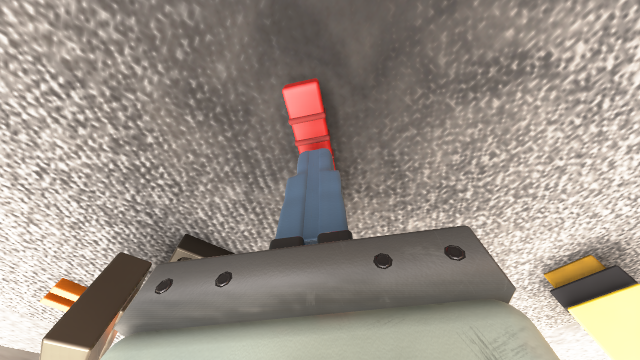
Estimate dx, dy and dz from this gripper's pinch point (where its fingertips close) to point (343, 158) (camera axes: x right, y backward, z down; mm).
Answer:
(19, -18, -8)

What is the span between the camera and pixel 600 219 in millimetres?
207

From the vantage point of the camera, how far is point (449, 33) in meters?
0.13

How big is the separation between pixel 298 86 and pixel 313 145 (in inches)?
1.49

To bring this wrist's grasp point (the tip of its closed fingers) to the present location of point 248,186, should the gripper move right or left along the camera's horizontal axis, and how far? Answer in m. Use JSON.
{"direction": "left", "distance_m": 0.056}

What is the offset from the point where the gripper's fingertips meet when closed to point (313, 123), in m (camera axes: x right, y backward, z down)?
(-0.003, 0.008, -0.028)

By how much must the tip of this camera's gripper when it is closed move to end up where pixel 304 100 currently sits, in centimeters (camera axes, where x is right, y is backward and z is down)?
(-0.8, 1.6, -4.0)

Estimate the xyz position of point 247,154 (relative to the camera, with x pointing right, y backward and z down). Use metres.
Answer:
(-0.053, -0.169, -0.019)

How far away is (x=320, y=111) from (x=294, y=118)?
0.02 meters

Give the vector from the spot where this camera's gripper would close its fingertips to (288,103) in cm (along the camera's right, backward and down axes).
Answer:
(-1.8, 1.5, -3.8)

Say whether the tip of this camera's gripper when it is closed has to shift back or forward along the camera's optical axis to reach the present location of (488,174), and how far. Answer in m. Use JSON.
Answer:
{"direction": "forward", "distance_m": 0.027}

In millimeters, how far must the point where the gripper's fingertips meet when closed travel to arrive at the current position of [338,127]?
32

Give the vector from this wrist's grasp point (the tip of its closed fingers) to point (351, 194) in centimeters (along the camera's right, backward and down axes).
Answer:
(2.7, -3.6, 2.0)

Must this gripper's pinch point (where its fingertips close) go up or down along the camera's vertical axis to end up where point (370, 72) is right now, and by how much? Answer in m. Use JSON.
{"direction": "up", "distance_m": 0.057}

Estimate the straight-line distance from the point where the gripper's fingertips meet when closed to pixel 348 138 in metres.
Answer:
0.03

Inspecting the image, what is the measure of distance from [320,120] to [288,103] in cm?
2.2

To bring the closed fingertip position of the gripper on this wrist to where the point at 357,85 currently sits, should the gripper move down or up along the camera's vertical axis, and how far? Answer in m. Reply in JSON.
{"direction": "up", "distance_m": 0.051}

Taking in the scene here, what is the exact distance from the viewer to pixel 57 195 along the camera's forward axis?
18.8cm

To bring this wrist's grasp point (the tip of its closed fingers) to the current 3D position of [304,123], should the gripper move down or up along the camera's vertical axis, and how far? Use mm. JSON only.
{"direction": "up", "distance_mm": 28}

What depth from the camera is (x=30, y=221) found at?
0.20 meters
